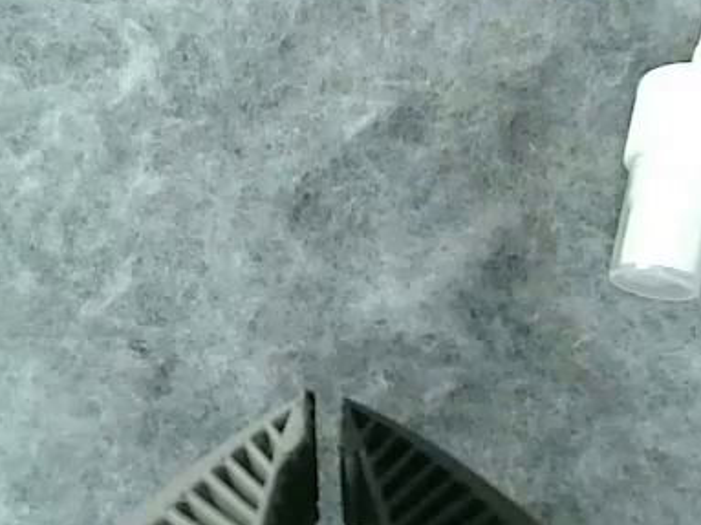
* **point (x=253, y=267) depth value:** 6.2 in
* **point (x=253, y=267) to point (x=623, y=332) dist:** 2.8 in
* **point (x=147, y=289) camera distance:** 6.1 in
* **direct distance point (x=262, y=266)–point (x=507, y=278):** 1.8 in
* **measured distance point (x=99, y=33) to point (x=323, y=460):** 3.7 in
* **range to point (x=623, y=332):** 6.0 in
